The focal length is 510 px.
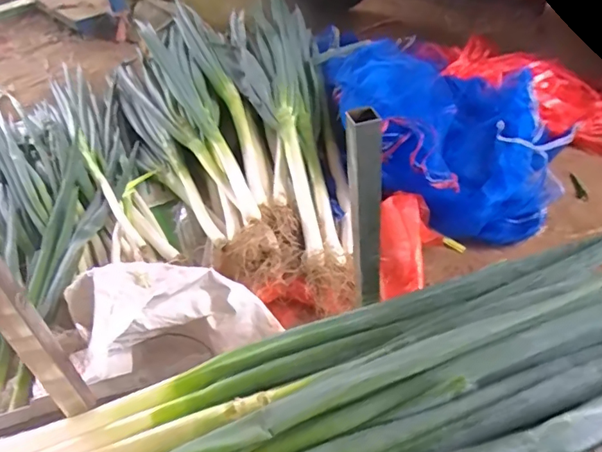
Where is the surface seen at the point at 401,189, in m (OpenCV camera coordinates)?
(0.193, -0.071, 0.977)

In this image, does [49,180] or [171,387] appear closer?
[171,387]

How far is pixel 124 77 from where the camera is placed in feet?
4.525

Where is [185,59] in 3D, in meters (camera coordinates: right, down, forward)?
(-0.310, -0.446, 1.361)

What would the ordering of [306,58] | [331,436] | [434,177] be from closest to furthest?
[331,436] → [434,177] → [306,58]

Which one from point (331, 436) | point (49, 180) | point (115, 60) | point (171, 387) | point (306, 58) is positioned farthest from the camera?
point (115, 60)

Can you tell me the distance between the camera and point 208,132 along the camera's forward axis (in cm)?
109.6

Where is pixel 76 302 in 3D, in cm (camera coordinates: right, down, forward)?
(-33.4, 11.3, 75.6)

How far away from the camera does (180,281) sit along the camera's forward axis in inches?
27.66

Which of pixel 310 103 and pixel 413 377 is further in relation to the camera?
pixel 310 103

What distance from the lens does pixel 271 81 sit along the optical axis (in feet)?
3.868

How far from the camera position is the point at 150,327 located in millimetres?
705

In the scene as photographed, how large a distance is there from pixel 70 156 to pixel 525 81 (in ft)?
3.072

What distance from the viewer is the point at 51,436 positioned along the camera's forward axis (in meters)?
0.532

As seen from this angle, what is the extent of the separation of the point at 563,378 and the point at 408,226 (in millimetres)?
545

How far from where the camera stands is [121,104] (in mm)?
1356

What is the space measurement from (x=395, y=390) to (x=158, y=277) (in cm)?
38.5

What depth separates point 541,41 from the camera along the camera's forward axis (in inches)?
66.99

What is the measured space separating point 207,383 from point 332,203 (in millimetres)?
532

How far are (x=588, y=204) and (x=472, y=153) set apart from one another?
0.993ft

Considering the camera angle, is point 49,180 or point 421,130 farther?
point 49,180

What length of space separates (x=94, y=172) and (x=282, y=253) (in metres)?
0.492

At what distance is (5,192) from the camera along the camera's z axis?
1138mm
